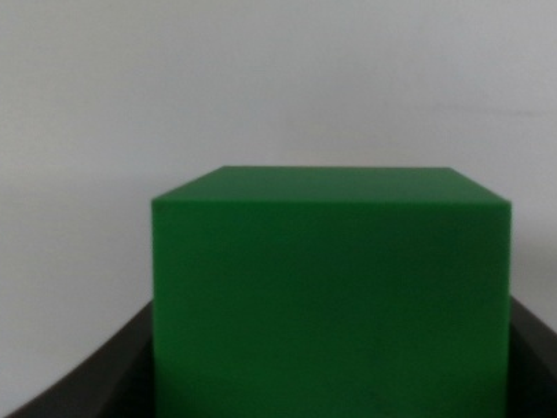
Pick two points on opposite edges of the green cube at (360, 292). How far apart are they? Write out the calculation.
Physical size ~ 5.4 cm
Opposite edges: (154, 292), (508, 292)
Size in the image = 508 - 154 = 354 px
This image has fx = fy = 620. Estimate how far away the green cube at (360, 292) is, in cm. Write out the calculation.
Distance from the camera = focal length * physical size / size in the image = 620 * 5.4 / 354 = 9.5 cm
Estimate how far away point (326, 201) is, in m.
0.09
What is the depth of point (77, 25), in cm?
19.0
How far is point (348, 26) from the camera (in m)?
0.19
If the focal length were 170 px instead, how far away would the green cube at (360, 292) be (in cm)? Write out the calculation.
Distance from the camera = focal length * physical size / size in the image = 170 * 5.4 / 354 = 2.6 cm
